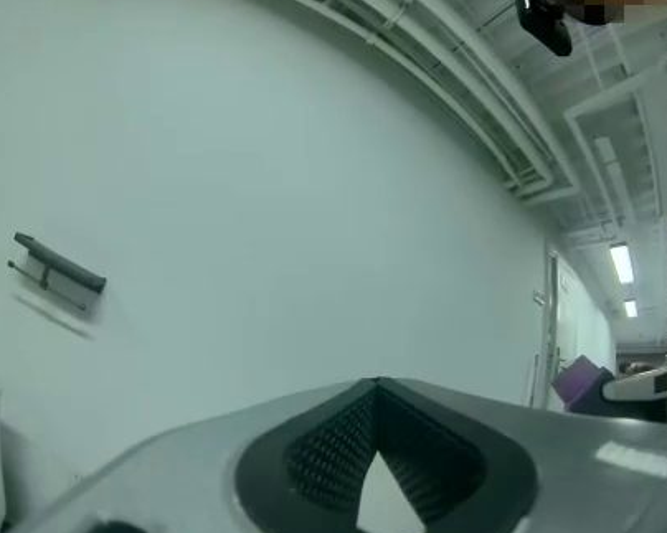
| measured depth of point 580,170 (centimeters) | 140.3 |
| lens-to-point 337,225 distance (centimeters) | 98.9 |
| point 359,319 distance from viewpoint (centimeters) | 95.8 |
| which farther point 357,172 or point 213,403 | point 357,172 |
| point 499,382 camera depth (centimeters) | 125.9 |
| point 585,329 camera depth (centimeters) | 194.1 |
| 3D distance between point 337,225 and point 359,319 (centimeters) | 38.3 |
